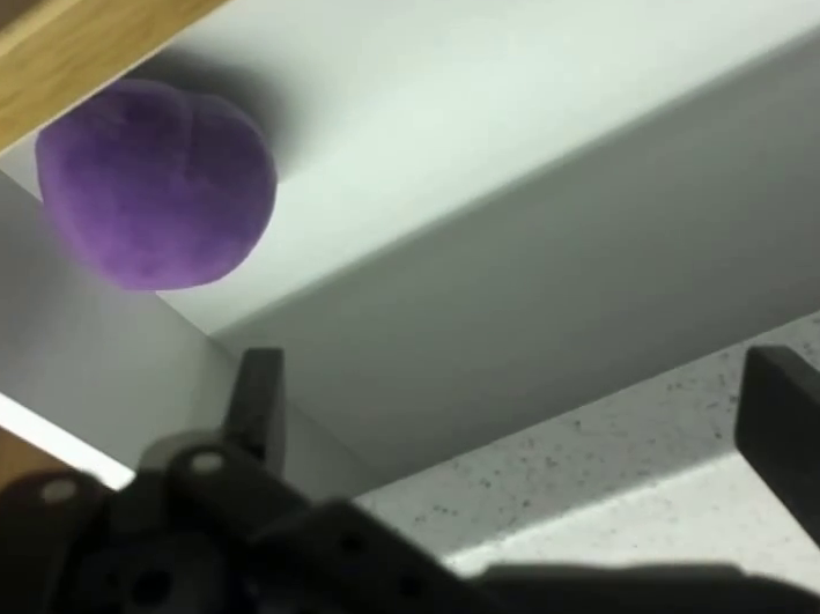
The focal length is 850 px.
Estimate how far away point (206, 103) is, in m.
0.28
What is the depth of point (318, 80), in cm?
30.9
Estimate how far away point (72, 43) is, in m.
0.15
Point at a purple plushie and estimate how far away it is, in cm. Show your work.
Location: (155, 185)
Edge pixels: (71, 244), (253, 123)
Apparent size = √((253 - 71)² + (244 - 123)²) = 219 px
True size ≈ 7.1 cm
Depth = focal length · true size / apparent size = 850 · 7.1 / 219 = 27.6 cm
